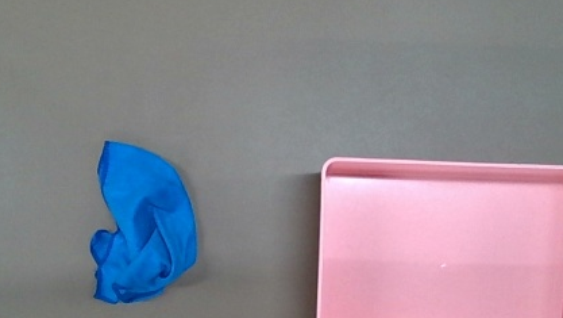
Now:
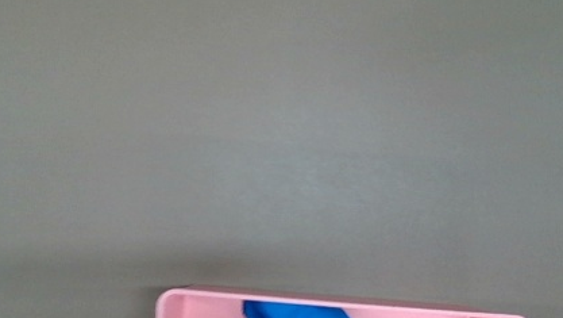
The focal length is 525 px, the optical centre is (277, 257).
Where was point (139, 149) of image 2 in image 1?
[280, 55]
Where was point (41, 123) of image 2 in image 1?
[195, 39]
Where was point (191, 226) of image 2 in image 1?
[326, 120]
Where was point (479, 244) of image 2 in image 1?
out of view
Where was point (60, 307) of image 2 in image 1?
[219, 197]
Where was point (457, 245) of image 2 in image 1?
[560, 122]
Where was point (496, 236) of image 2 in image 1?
out of view
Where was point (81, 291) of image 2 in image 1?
[236, 182]
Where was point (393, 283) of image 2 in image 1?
[504, 160]
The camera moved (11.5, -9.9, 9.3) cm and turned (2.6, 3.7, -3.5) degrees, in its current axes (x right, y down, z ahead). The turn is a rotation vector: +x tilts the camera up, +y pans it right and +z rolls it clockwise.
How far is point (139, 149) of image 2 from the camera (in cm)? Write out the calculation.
Match in image 1: (280, 55)
Lens distortion: small
Corrected for the turn = (280, 55) rotated by (-2.6, -3.7, 3.5) degrees = (258, 81)
Parallax in x = 258 - 139 = 119 px
Pixels from centre = 258 - 277 = -19 px
Depth = (focal length · move right - pixels from centre · move ahead) / parallax = (525 · 11.5 - (-19) · 9.3) / 119 = (6037.5 - (-176.7)) / 119 = 6214.2 / 119 = 52.2 cm
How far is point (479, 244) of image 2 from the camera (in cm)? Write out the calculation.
Match in image 1: out of view, so can't triangulate
Depth by eye ≈ 54.9 cm
